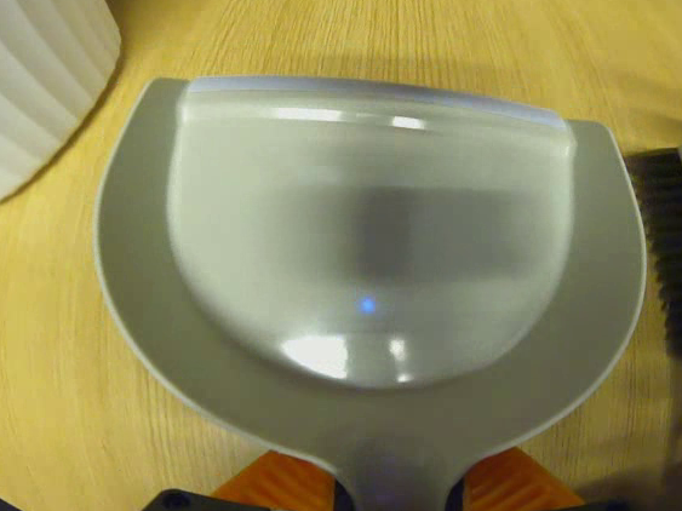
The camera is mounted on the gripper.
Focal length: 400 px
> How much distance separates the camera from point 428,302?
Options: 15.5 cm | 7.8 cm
15.5 cm
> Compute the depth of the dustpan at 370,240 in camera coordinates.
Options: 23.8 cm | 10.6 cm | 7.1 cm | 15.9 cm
15.9 cm
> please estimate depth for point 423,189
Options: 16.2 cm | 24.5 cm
16.2 cm
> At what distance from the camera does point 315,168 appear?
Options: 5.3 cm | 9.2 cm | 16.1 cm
16.1 cm
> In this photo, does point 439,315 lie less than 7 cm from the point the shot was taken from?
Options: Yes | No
No
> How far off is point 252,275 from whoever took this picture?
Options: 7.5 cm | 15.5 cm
15.5 cm
